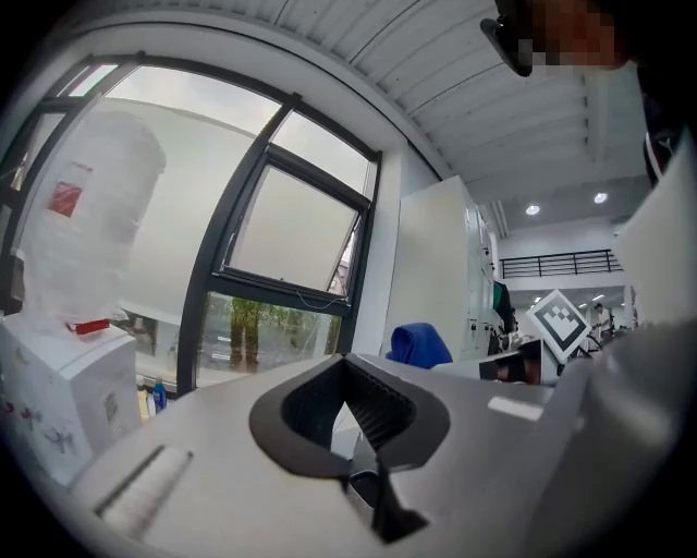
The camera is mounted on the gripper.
Query: Camera-to-cloth at pixel x=419, y=342 range? Measure in cm.
Result: about 16.9 centimetres
Query: Camera-to-pixel x=337, y=140 range? Measure in cm.
Result: about 124.3 centimetres
Query: Camera-to-pixel x=264, y=335 range? Measure in cm.
Result: about 112.2 centimetres
Query: Camera-to-pixel x=436, y=379 range? Measure in cm.
Result: about 6.6 centimetres
Query: Camera-to-pixel x=236, y=364 range? Measure in cm.
Result: about 99.5 centimetres
Query: Camera-to-pixel x=291, y=331 range? Measure in cm.
Result: about 124.1 centimetres
Query: i need the depth for pixel x=362, y=335
Measure in cm.
Result: about 101.3 centimetres
Query: What is the Euclidean distance between the cloth at pixel x=419, y=342 and pixel x=443, y=352? Measure in cm.
Result: about 3.7 centimetres
